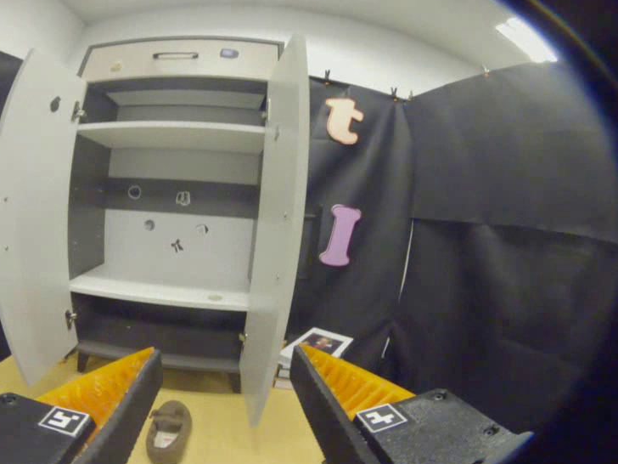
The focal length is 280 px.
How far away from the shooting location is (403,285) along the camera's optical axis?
50.43 inches

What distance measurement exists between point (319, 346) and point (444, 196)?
85.8 centimetres

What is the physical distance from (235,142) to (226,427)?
2.761ft

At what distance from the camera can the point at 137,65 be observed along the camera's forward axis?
1.469 ft

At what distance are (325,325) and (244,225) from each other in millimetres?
704

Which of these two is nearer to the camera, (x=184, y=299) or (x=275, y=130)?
(x=275, y=130)

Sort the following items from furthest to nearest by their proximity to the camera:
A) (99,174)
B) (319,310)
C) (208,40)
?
1. (319,310)
2. (99,174)
3. (208,40)

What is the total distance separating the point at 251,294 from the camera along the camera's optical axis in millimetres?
585

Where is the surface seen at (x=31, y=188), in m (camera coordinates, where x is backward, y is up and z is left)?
(-0.288, 0.106, 0.488)

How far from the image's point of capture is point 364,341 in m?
1.277

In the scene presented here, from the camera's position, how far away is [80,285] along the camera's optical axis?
468 mm

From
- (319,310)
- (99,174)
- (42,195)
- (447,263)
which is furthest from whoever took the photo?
(319,310)

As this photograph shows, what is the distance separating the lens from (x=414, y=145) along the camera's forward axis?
125.9cm

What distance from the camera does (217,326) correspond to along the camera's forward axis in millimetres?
812

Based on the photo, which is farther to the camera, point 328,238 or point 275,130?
point 328,238

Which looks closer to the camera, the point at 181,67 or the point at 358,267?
the point at 181,67

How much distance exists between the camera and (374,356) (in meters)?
1.297

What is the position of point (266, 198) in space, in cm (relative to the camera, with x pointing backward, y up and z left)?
(-53.6, 7.7, 8.4)

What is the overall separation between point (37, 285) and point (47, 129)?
37.0 centimetres

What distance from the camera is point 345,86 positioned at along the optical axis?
1.221 metres

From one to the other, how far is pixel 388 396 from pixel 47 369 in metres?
0.662

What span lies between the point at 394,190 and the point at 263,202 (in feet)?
2.916

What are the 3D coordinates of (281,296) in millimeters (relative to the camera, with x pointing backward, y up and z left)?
(-355, -98, 35)
